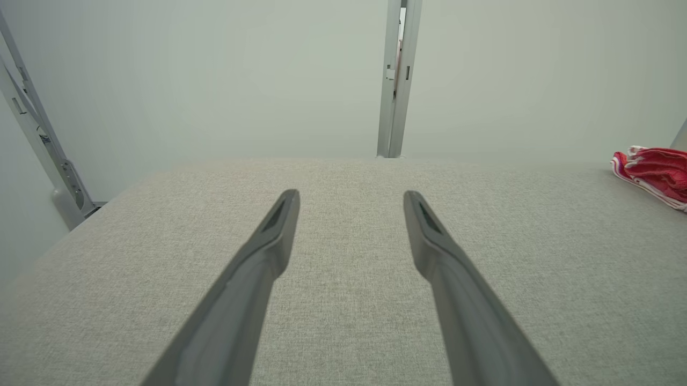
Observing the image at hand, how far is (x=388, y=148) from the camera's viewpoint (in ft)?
2.710

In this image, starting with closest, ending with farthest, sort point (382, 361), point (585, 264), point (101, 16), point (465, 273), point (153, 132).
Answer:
1. point (465, 273)
2. point (382, 361)
3. point (585, 264)
4. point (101, 16)
5. point (153, 132)

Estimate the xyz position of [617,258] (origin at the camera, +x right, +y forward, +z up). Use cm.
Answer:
(29.7, 26.9, -8.2)

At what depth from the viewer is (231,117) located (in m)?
0.770

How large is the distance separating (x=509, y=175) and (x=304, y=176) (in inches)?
13.46

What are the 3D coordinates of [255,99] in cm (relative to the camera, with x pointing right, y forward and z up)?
(-25.1, 74.7, 24.1)

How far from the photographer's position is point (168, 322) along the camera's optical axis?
0.700 feet

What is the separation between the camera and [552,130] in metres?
0.801

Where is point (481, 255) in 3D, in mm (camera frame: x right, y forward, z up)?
(145, 274, -76)

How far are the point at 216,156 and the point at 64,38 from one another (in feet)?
1.599

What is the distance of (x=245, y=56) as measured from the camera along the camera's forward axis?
2.259ft

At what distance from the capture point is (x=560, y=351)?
0.195 meters

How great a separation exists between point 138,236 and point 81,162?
0.827 m

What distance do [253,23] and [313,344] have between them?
727 mm

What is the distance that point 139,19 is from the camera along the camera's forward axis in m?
0.636

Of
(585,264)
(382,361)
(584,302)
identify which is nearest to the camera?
(382,361)

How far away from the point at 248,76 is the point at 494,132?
0.745 m

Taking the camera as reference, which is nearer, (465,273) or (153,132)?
(465,273)

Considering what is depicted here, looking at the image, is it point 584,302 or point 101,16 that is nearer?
point 584,302

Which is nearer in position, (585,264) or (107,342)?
(107,342)

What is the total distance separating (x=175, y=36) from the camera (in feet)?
2.165

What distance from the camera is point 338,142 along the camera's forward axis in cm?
81.5

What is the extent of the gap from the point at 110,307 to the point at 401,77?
2.436 ft
